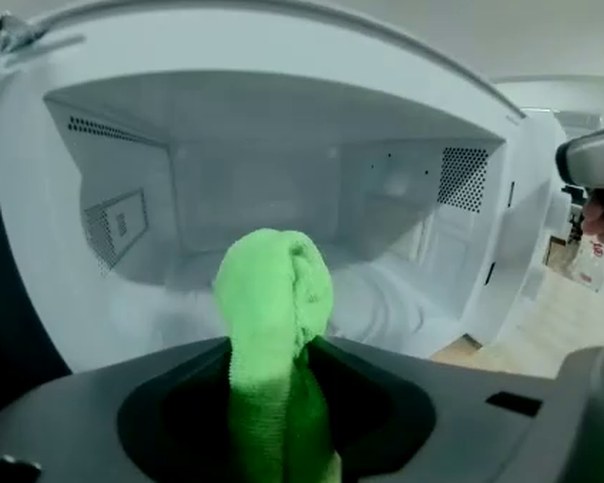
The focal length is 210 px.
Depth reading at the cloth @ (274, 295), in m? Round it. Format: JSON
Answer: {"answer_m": 0.09}
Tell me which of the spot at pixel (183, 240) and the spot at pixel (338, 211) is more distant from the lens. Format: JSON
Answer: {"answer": "spot at pixel (338, 211)"}
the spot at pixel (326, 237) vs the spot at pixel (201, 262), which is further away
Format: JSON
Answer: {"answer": "spot at pixel (326, 237)"}
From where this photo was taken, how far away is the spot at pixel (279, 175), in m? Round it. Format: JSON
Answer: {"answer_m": 0.32}
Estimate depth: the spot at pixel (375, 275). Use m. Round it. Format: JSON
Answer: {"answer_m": 0.28}
